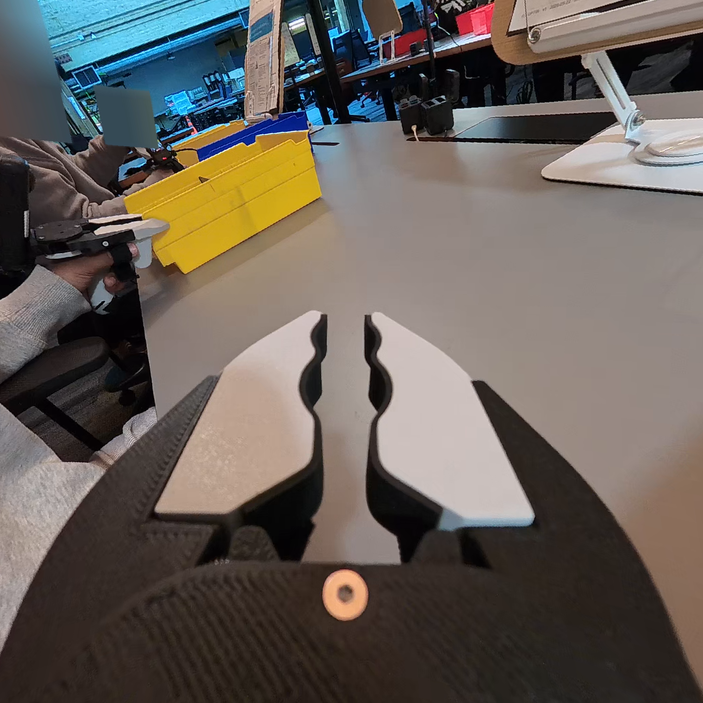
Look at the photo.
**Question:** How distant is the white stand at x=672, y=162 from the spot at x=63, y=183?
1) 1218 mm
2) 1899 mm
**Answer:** 1

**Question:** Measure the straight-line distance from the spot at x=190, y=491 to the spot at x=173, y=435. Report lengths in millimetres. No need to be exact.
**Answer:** 16 mm.

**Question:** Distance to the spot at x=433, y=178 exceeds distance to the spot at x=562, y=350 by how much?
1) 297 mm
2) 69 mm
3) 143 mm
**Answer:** 1

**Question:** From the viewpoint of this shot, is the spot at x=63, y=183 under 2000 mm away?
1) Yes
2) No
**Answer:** 1

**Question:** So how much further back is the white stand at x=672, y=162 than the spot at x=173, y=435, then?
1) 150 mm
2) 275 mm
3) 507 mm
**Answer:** 2

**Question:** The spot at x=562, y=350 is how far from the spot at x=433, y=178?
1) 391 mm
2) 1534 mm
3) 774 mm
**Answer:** 1

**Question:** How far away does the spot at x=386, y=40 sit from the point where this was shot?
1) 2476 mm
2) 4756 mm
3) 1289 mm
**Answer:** 1

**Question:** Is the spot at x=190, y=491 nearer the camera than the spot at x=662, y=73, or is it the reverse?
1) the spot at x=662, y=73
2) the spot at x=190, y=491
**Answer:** 2

